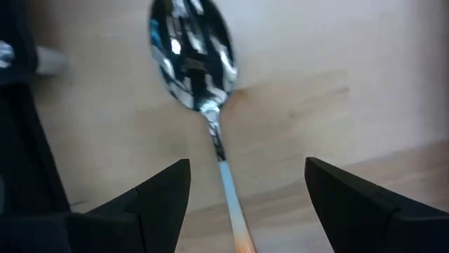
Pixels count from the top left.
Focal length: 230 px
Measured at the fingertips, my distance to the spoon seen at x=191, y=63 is 5.6 cm.
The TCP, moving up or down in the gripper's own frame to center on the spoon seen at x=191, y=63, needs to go 4.8 cm up.
